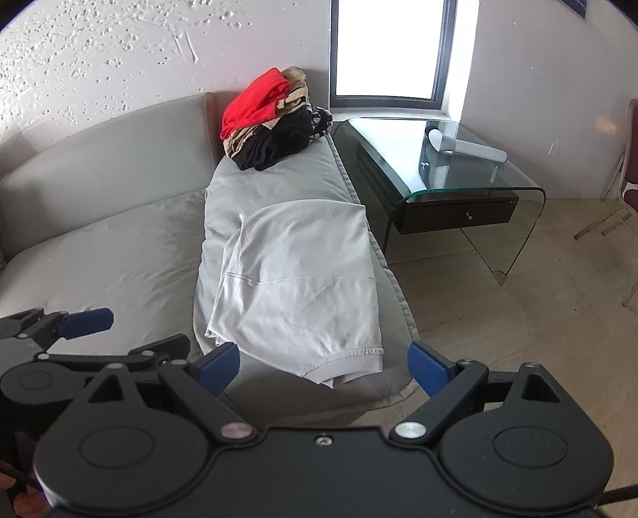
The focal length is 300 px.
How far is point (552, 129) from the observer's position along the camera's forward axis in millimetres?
1049

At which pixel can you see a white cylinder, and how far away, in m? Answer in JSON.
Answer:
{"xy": [467, 148], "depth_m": 0.713}

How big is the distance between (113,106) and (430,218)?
0.981m

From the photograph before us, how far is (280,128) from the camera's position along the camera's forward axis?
23.04 inches

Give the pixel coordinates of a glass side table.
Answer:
[459, 167]

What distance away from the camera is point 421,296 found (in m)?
1.003

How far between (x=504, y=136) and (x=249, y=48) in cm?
110.8

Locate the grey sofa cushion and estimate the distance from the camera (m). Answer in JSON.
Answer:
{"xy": [247, 187], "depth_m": 0.578}

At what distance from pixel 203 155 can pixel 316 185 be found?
376mm

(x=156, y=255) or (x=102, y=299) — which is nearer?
(x=102, y=299)

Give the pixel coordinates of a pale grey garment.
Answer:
[299,279]

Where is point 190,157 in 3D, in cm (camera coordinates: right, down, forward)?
(-35.7, -31.4, 68.1)

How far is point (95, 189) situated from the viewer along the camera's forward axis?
0.625 m

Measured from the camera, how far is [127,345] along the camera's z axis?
38.2 centimetres

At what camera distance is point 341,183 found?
0.556 metres

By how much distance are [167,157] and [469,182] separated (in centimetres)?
77.9

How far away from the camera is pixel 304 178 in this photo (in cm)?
55.3

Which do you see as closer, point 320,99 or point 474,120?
point 320,99

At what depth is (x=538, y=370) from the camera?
0.073m

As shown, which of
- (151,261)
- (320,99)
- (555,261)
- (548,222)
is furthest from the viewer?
(548,222)

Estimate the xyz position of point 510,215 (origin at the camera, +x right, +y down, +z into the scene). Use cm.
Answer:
(58.0, -19.0, 77.6)
